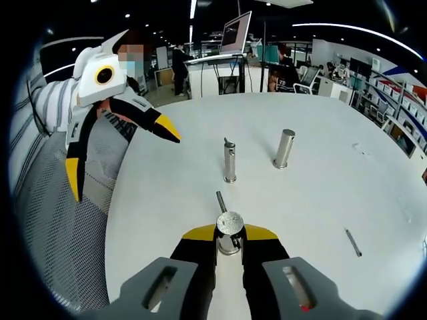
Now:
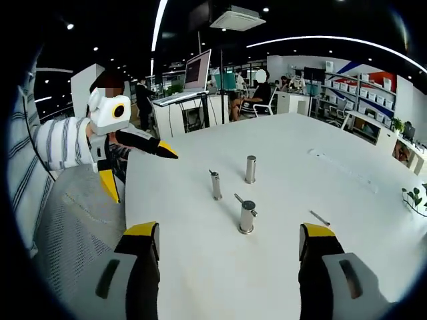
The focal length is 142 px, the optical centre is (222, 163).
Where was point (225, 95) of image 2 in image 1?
[266, 68]
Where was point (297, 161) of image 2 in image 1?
[340, 153]
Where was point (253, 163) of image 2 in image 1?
[290, 139]
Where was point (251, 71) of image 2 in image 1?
[295, 51]
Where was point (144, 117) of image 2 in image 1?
[179, 81]
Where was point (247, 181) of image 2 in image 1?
[277, 164]
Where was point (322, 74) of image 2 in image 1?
[368, 70]
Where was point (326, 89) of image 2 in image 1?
[370, 86]
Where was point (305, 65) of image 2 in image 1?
[352, 56]
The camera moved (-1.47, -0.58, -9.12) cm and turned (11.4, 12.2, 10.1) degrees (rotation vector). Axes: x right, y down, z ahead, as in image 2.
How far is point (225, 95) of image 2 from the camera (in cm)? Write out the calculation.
Same point in image 1: (266, 68)
Lens distortion: too large to triangulate
Depth by eye ≈ 201.0 cm
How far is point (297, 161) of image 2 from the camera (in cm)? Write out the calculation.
Same point in image 1: (340, 153)
Lens distortion: too large to triangulate
Depth by eye ≈ 39.6 cm
